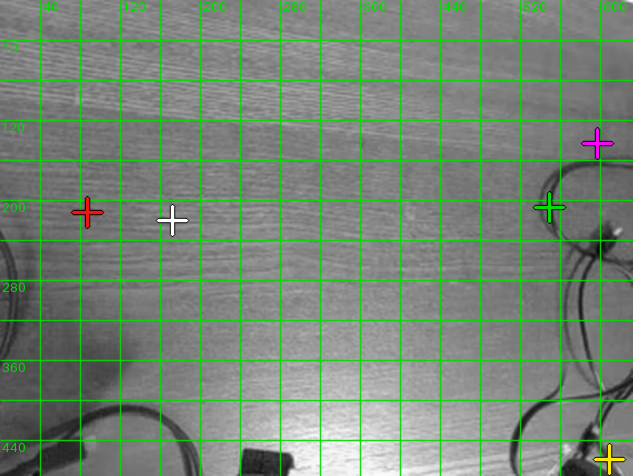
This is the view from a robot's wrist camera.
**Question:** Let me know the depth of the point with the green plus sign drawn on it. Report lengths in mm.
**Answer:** 542 mm.

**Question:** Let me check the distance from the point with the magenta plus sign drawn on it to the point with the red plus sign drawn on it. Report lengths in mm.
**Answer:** Best guess: 452 mm.

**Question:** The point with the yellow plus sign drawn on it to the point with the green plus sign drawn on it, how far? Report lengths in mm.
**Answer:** approx 244 mm

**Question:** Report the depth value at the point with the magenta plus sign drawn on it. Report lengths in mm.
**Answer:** About 579 mm.

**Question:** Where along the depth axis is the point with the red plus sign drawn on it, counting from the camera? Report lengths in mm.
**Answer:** Roughly 333 mm from the viewpoint.

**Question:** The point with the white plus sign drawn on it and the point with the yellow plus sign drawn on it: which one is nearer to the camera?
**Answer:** The point with the white plus sign drawn on it is nearer.

